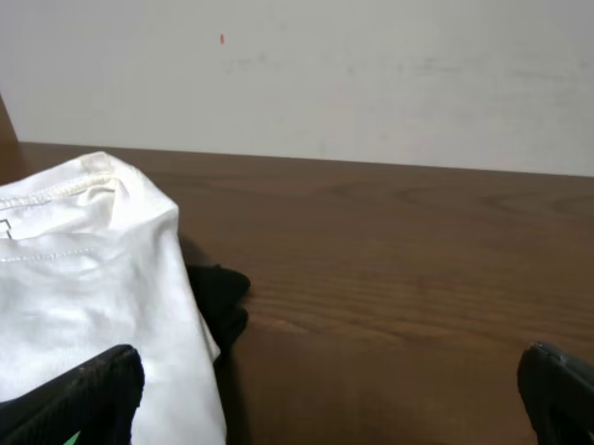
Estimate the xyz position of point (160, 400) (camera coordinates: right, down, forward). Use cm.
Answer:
(-6.3, 8.3, 19.2)

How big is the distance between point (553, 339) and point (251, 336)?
9.58 inches

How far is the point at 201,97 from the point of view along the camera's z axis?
607 millimetres

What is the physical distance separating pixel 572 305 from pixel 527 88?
0.319 m

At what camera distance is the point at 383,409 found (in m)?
0.262

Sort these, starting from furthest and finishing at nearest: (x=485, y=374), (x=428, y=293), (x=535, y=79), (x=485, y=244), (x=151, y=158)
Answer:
(x=151, y=158) > (x=535, y=79) > (x=485, y=244) > (x=428, y=293) > (x=485, y=374)

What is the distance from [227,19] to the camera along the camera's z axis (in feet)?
1.786

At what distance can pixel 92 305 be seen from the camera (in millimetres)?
226

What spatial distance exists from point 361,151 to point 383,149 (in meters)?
0.034

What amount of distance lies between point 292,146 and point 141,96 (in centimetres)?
23.7

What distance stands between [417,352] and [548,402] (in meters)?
0.234

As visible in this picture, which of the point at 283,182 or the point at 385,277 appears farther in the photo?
the point at 283,182

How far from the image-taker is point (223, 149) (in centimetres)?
64.2

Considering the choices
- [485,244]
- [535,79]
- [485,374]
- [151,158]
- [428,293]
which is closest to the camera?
[485,374]

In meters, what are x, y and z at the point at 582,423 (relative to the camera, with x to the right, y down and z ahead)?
(0.053, 0.038, 0.070)

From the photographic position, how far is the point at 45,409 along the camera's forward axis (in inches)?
2.67

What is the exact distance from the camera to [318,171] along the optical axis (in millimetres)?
586

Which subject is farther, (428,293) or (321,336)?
(428,293)

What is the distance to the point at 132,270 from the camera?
0.816 feet

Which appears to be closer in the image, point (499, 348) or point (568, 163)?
point (499, 348)

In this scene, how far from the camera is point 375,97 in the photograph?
21.96 inches

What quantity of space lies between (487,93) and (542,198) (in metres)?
0.161

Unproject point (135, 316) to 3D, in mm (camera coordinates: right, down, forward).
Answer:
(-86, 51, 224)
